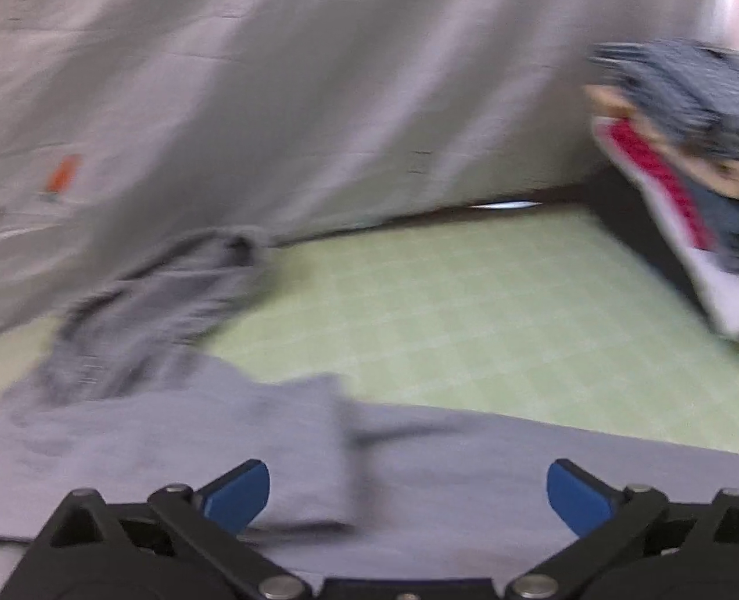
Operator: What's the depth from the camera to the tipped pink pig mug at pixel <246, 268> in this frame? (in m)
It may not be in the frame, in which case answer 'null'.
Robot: null
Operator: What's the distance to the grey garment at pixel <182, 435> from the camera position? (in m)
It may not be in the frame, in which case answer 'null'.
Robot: Around 0.254 meters.
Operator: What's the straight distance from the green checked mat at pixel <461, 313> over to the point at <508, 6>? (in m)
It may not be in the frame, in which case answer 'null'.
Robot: The distance is about 0.335 meters.
